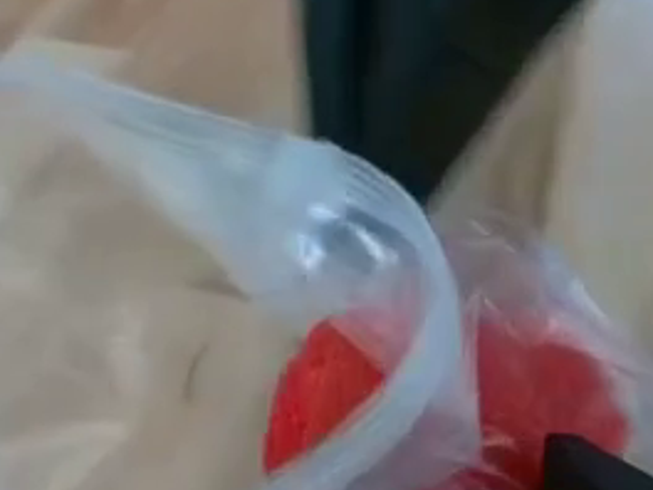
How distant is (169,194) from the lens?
0.20 metres

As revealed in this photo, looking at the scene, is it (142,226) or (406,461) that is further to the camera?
(142,226)

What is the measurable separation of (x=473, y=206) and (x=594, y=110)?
0.05 m

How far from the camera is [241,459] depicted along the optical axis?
0.517 feet

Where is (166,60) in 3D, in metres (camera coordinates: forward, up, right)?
(0.237, 0.052, -0.045)

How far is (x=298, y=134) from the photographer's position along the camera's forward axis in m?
0.21

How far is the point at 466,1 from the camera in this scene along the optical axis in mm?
123

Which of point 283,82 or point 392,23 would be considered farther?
point 283,82

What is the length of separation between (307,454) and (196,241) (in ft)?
0.34

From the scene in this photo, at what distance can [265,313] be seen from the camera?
7.03 inches

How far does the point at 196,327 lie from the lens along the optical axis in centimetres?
17.8

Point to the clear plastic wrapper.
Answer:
[48,350]

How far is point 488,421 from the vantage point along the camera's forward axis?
0.10 meters

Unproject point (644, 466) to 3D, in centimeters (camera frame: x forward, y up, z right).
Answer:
(14.4, -4.1, 5.9)

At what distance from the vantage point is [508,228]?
18.6cm

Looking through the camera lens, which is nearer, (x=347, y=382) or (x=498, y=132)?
(x=347, y=382)

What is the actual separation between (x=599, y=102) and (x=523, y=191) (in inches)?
1.57
